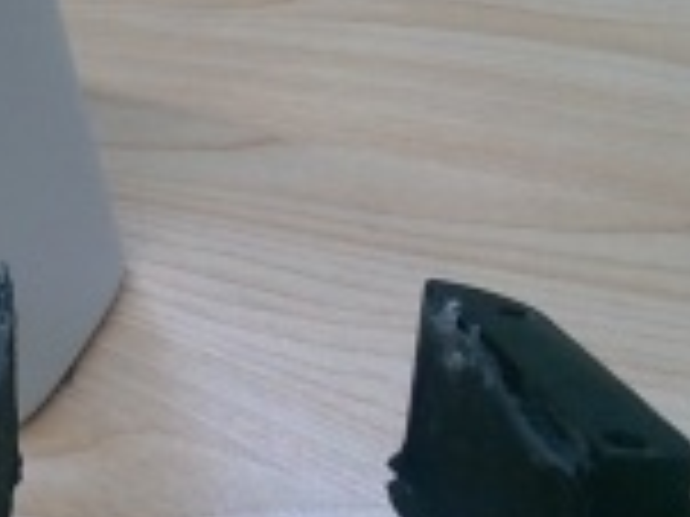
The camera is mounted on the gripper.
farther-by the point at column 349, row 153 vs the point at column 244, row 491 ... 6.4 cm
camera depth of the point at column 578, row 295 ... 24.0 cm
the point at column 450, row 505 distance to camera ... 9.8 cm
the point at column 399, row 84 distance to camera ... 28.8 cm
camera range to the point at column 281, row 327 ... 23.7 cm
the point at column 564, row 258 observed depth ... 24.7 cm
